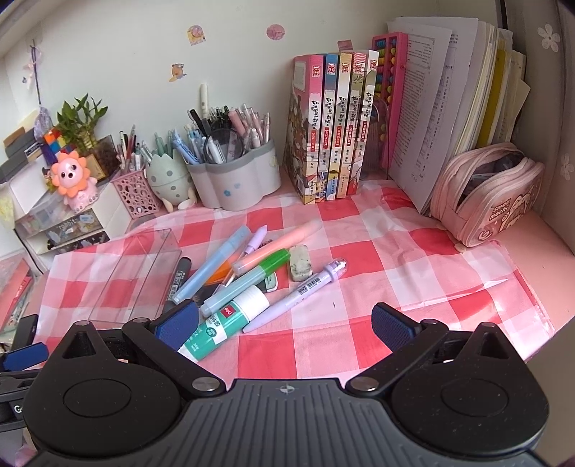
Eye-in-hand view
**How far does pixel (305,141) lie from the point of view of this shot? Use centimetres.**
~35.2 cm

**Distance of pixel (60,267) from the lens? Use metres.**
~0.353 m

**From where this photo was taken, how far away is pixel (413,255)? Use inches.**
~11.4 in

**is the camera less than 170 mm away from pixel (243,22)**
No

